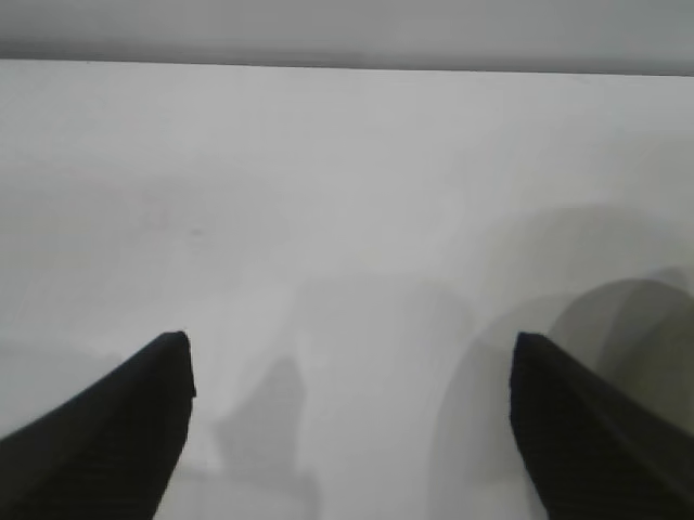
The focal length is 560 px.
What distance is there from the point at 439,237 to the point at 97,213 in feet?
0.586

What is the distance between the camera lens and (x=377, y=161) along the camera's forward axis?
0.323 meters

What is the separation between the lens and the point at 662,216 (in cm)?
40.8

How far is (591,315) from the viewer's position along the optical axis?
0.345m

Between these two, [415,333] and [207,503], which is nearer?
[207,503]

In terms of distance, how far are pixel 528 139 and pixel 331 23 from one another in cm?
15.8

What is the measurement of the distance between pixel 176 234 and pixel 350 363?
0.103m

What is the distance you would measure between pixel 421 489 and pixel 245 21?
0.251m

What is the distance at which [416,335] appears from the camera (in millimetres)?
291

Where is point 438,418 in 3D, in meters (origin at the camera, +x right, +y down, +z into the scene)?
(0.041, 0.086, 0.279)

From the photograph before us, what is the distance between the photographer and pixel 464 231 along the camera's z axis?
13.01 inches

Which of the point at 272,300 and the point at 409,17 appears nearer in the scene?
the point at 272,300

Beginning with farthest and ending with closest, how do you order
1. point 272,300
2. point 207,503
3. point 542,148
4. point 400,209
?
1. point 542,148
2. point 400,209
3. point 272,300
4. point 207,503

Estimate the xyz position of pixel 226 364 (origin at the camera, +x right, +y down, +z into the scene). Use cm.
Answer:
(-5.7, 5.2, 24.5)

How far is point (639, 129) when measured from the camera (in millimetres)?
437

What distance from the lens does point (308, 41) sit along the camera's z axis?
1.069ft

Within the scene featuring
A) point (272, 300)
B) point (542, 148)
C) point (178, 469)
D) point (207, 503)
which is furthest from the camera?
point (542, 148)

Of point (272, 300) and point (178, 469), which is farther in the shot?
point (272, 300)

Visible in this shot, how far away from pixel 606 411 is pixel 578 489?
0.013 metres

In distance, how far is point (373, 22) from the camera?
0.325 meters

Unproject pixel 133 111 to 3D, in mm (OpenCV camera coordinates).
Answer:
(-109, -66, 274)

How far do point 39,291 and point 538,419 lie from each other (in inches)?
8.09

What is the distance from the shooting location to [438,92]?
0.367 metres
